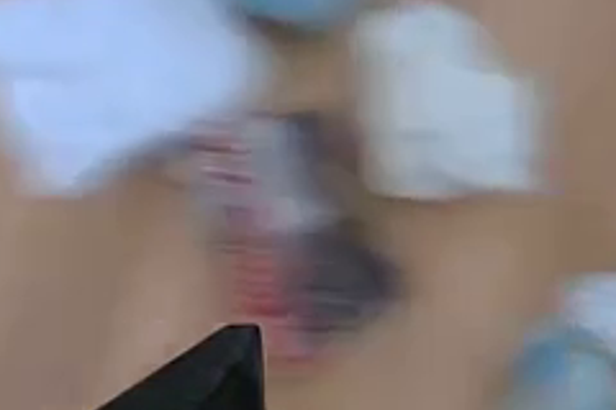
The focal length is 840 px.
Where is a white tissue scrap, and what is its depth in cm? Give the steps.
Location: (447, 106)
Endpoints: (361, 105), (535, 91)
Size in the image = √((535 - 361)² + (105 - 91)²) = 175 px
True size ≈ 5.8 cm
Distance from the camera = focal length · true size / size in the image = 840 · 5.8 / 175 = 27.8 cm
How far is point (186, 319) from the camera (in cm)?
24.8
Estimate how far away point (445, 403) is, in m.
0.25
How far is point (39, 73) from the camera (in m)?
0.27
